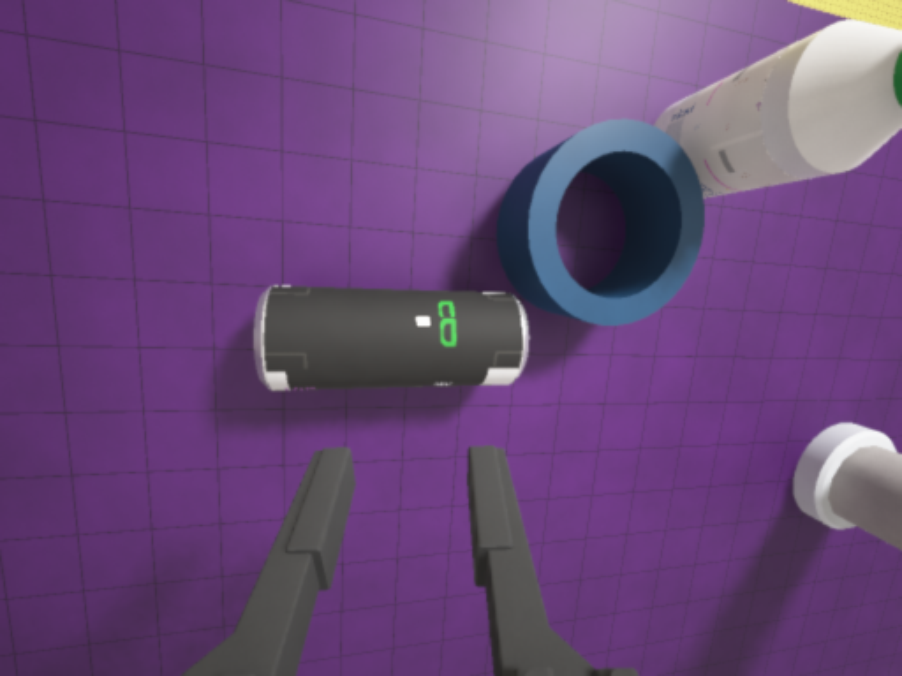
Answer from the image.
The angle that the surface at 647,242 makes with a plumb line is 0 deg.
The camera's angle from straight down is 17 deg.
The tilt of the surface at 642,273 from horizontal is 90 deg.
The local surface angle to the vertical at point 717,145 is 0 deg.
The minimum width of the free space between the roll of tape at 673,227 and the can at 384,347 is 11mm.
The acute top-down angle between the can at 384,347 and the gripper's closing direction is 3 deg.
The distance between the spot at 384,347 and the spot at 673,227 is 175mm.
